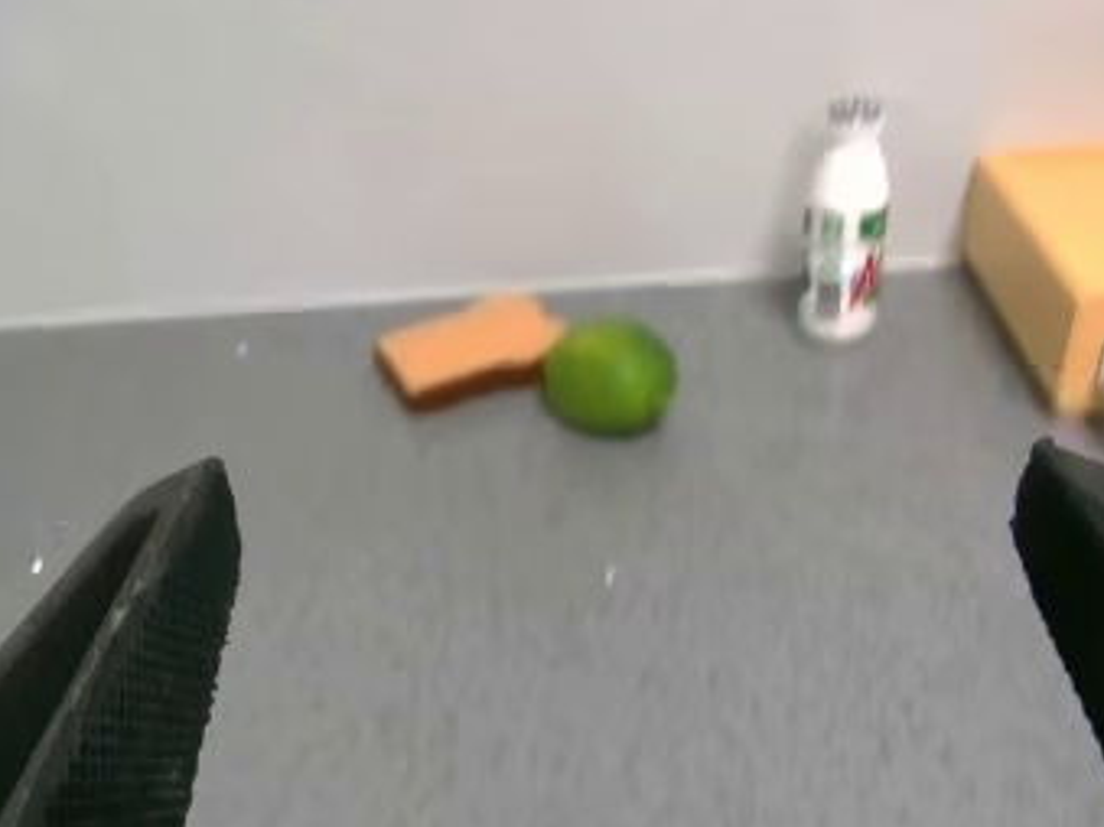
The fruit width?
=> 7.7 centimeters.
What's the z-distance of the fruit from the camera?
=> 59.6 centimeters.
